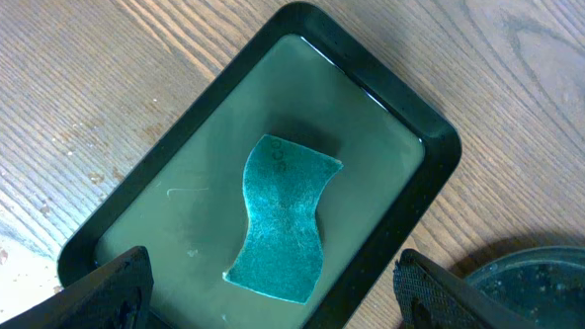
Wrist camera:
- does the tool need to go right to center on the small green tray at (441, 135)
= yep
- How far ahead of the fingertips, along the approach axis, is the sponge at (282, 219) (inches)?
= 4.9
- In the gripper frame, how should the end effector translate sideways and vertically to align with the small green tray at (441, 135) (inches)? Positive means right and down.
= [5.6, 1.4]
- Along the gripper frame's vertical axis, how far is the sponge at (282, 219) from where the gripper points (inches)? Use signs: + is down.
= 3.1
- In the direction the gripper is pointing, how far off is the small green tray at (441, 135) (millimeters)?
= 180
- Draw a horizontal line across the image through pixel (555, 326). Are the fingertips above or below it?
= above
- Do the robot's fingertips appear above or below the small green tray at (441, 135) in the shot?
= below
